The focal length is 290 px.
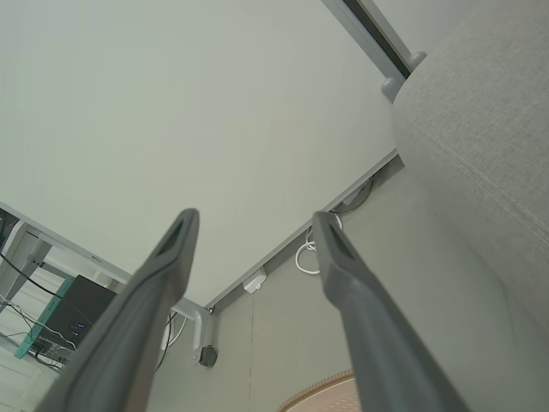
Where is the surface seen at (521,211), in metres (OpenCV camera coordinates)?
(0.173, 0.004, 0.203)

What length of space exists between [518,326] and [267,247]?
0.633m

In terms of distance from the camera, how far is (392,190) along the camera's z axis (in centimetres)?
80.5

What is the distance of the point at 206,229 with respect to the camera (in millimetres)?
866

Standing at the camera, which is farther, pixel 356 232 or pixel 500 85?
pixel 356 232

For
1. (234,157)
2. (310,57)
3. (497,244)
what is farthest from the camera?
(234,157)

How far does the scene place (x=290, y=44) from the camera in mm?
619

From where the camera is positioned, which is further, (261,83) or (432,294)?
(261,83)

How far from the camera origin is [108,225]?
0.837 metres

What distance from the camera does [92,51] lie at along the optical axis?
588 mm

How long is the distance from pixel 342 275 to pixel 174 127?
705mm

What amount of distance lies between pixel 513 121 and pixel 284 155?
56.2 cm

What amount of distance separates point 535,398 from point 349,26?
70.6cm

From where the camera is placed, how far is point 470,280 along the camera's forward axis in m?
0.525

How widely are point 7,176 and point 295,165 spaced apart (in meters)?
0.793

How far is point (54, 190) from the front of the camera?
760 millimetres

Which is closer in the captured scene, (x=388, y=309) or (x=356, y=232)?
(x=388, y=309)

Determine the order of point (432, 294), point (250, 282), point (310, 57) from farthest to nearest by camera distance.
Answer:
point (250, 282), point (310, 57), point (432, 294)

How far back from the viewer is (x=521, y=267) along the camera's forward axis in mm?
210

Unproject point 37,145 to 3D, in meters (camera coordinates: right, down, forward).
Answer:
(-0.608, -0.156, 0.687)

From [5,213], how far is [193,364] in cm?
80.6

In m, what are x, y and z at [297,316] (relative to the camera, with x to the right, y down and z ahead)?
(0.063, 0.304, 0.791)

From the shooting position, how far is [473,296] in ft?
1.658
